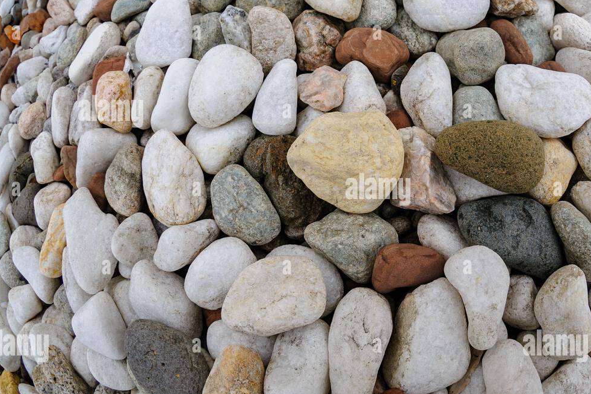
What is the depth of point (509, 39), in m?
0.410
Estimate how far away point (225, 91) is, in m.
0.388
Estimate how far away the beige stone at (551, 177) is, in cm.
38.3
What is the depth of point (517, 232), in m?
0.365
